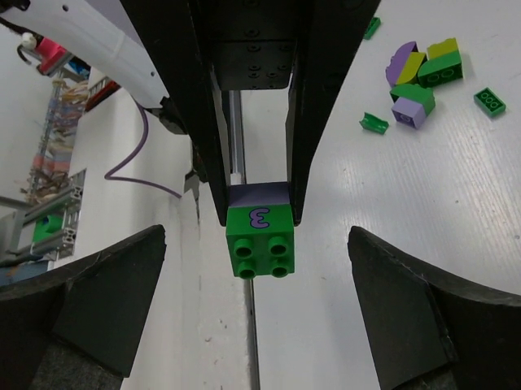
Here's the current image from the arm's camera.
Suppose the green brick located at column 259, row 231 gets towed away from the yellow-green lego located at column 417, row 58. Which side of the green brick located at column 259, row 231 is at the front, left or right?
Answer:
Left.
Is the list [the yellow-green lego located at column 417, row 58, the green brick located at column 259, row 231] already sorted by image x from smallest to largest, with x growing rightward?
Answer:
No.
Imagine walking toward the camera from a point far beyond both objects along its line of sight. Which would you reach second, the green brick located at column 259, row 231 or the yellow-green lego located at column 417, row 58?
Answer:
The green brick.
